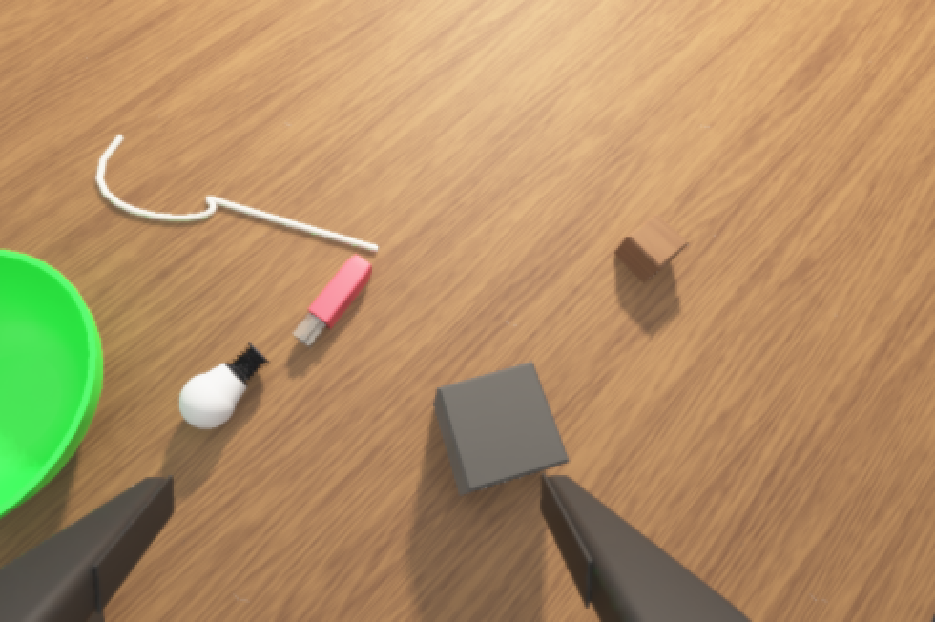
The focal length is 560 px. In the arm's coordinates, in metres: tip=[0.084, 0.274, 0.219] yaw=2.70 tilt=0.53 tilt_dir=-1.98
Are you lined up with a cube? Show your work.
Cube: pixel (649, 248)
Spot straight below the gripper: (383, 502)
Error right in the image ~ 0.146 m
Error up in the image ~ 0.127 m
Image right, in the arm's axes = (cos(yaw), sin(yaw)) = (cos(2.70), sin(2.70)) = (-0.904, 0.427)
Image up, in the arm's axes = (-sin(yaw), cos(yaw)) = (-0.427, -0.904)
Move = error right * image right + error up * image up = 0.146 * (-0.904, 0.427) + 0.127 * (-0.427, -0.904) = (-0.186, -0.052) m
New position = tip + move = (0.084, 0.274) + (-0.186, -0.052) = (-0.102, 0.222) m
Distance to move = sqrt((-0.186)**2 + (-0.052)**2) = 0.193 m
Lined up (within 0.02 m)? 0.193 >= 0.02, so no
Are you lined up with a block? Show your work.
Block: pixel (498, 428)
Spot straight below the gripper: (383, 502)
Error right in the image ~ 0.053 m
Error up in the image ~ 0.029 m
Image right, in the arm's axes = (cos(yaw), sin(yaw)) = (cos(2.70), sin(2.70)) = (-0.904, 0.427)
Image up, in the arm's axes = (-sin(yaw), cos(yaw)) = (-0.427, -0.904)
Move = error right * image right + error up * image up = 0.053 * (-0.904, 0.427) + 0.029 * (-0.427, -0.904) = (-0.060, -0.004) m
New position = tip + move = (0.084, 0.274) + (-0.060, -0.004) = (0.024, 0.270) m
Distance to move = sqrt((-0.060)**2 + (-0.004)**2) = 0.060 m
Lined up (within 0.02 m)? 0.060 >= 0.02, so no
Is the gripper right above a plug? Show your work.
Plug: pixel (334, 300)
Spot straight below the gripper: (383, 502)
Error right in the image ~ -0.027 m
Error up in the image ~ 0.102 m
Image right, in the arm's axes = (cos(yaw), sin(yaw)) = (cos(2.70), sin(2.70)) = (-0.904, 0.427)
Image up, in the arm's axes = (-sin(yaw), cos(yaw)) = (-0.427, -0.904)
Move = error right * image right + error up * image up = -0.027 * (-0.904, 0.427) + 0.102 * (-0.427, -0.904) = (-0.019, -0.104) m
New position = tip + move = (0.084, 0.274) + (-0.019, -0.104) = (0.065, 0.170) m
Distance to move = sqrt((-0.019)**2 + (-0.104)**2) = 0.106 m
Lined up (within 0.02 m)? 0.106 >= 0.02, so no
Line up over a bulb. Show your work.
Bulb: pixel (218, 390)
Spot straight below the gripper: (383, 502)
Error right in the image ~ -0.081 m
Error up in the image ~ 0.052 m
Image right, in the arm's axes = (cos(yaw), sin(yaw)) = (cos(2.70), sin(2.70)) = (-0.904, 0.427)
Image up, in the arm's axes = (-sin(yaw), cos(yaw)) = (-0.427, -0.904)
Move = error right * image right + error up * image up = -0.081 * (-0.904, 0.427) + 0.052 * (-0.427, -0.904) = (0.051, -0.082) m
New position = tip + move = (0.084, 0.274) + (0.051, -0.082) = (0.135, 0.192) m
Distance to move = sqrt(0.051**2 + (-0.082)**2) = 0.097 m
Already lined up (within 0.02 m)? 0.097 >= 0.02, so no
